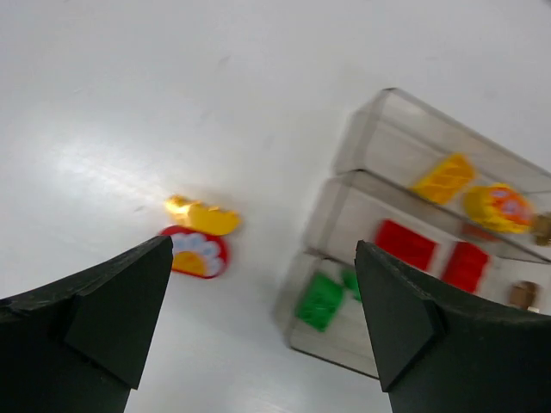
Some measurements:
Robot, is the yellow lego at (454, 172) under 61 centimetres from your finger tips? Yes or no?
Yes

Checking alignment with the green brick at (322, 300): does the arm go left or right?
Right

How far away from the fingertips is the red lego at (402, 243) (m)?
0.232 metres

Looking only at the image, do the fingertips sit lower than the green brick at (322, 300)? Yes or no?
No

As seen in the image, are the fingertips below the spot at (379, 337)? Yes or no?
No

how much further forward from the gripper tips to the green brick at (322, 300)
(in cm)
5.4 centimetres

